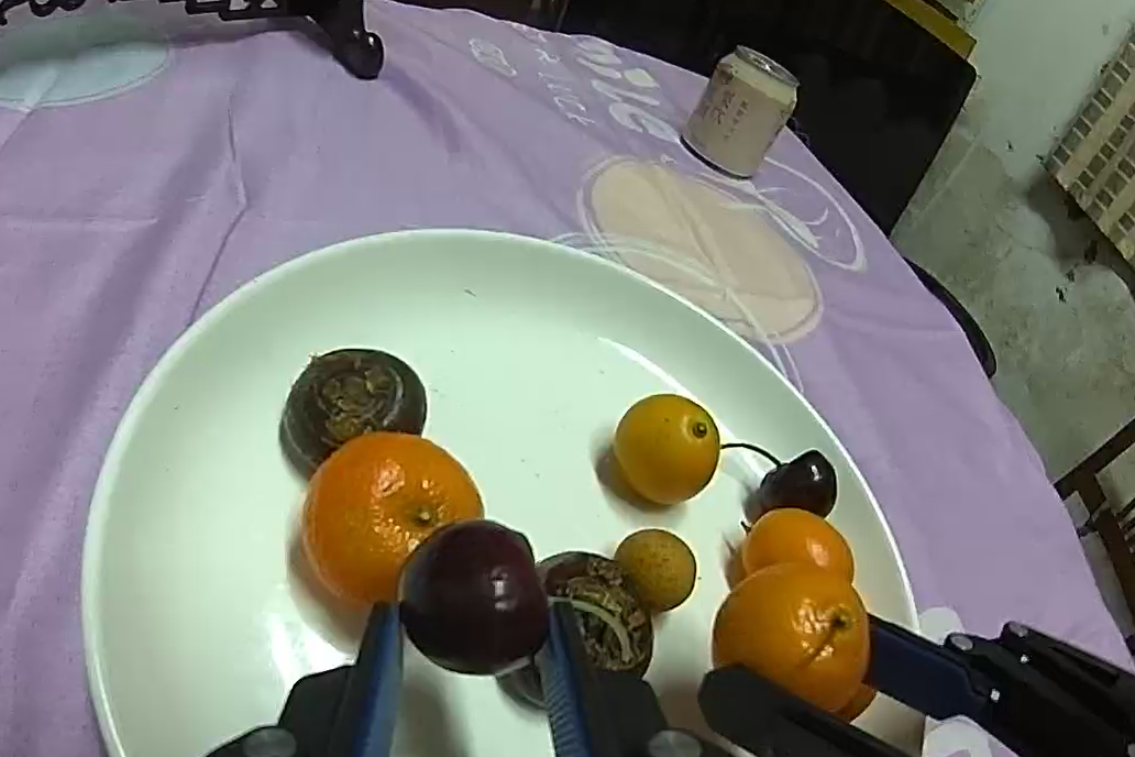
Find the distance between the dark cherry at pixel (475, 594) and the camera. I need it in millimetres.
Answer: 110 millimetres from the camera.
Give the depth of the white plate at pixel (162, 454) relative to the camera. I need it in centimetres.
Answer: Roughly 15.8 centimetres from the viewpoint.
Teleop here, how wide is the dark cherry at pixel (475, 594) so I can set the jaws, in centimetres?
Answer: Somewhere near 2.5 centimetres.
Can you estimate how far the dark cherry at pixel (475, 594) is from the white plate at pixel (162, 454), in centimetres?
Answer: 9.5 centimetres
